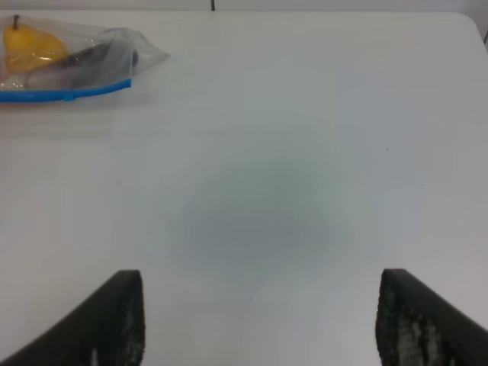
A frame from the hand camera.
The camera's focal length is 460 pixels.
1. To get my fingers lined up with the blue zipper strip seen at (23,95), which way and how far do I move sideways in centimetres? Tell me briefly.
20.2 centimetres to the left, approximately.
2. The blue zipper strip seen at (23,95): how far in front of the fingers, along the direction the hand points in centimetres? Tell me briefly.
Looks like 34.9 centimetres.
